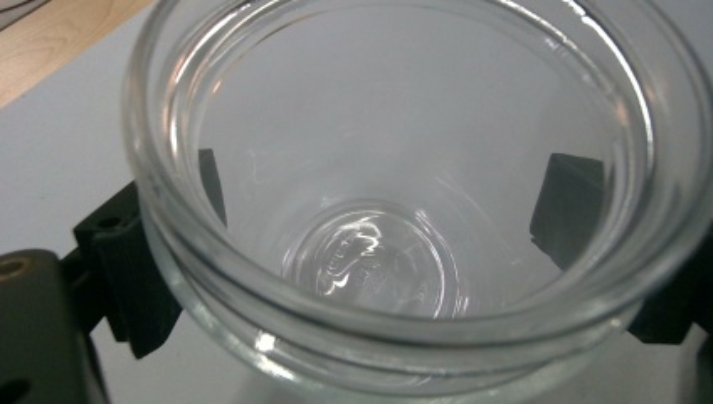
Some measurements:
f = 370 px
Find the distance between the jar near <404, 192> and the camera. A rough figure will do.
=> About 181 mm.
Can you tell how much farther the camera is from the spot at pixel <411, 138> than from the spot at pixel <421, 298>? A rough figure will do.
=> About 39 mm.
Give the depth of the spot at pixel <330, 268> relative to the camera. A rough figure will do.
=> About 160 mm.
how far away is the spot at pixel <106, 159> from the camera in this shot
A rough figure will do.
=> About 193 mm.
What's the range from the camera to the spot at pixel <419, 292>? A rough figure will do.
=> About 156 mm.
